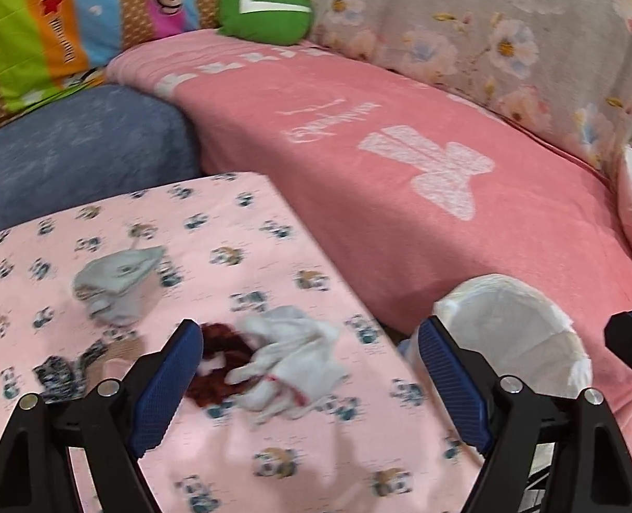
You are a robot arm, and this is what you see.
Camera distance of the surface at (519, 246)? about 40.4 cm
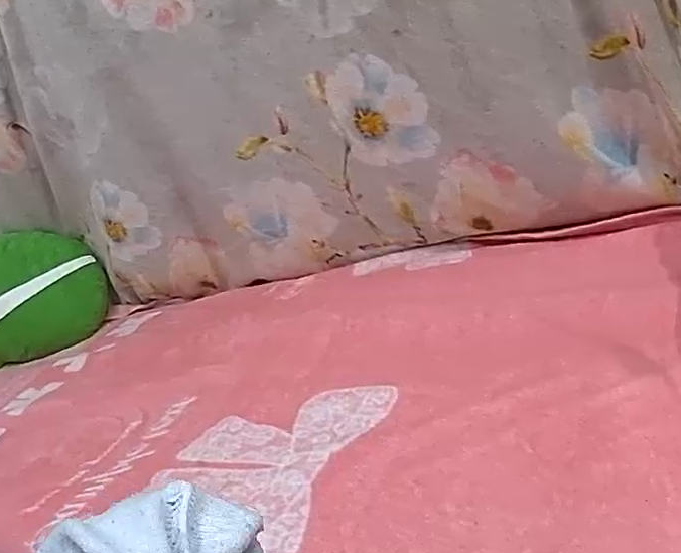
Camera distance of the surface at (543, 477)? about 45.2 cm
